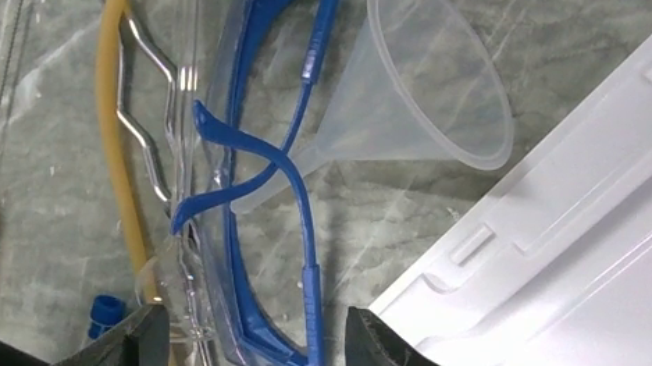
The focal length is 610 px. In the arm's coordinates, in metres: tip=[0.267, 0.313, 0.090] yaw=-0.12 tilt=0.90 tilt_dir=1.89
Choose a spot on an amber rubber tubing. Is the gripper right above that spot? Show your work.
Amber rubber tubing: pixel (106, 120)
Spot straight below the gripper: (367, 284)
Error right in the picture ≈ -0.112 m
Error up in the picture ≈ 0.064 m
Picture right, in the arm's axes = (cos(yaw), sin(yaw)) = (cos(-0.12), sin(-0.12)) = (0.993, -0.120)
Picture up, in the arm's axes = (-sin(yaw), cos(yaw)) = (0.120, 0.993)
Move = error right * picture right + error up * picture up = -0.112 * (0.993, -0.120) + 0.064 * (0.120, 0.993) = (-0.104, 0.077) m
Goal = tip + move = (0.267, 0.313) + (-0.104, 0.077) = (0.163, 0.390) m
Distance to move = sqrt((-0.104)^2 + 0.077^2) = 0.129 m
Lined up (within 0.02 m)? 0.129 >= 0.02, so no
